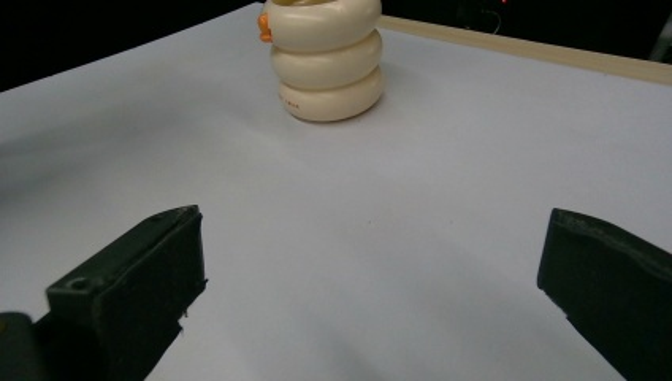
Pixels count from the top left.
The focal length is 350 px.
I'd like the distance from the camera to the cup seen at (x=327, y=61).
10.9 inches.

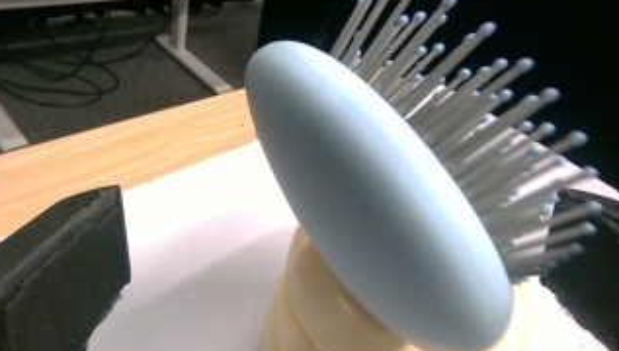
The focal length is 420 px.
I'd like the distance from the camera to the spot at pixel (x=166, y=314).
9.1 inches.

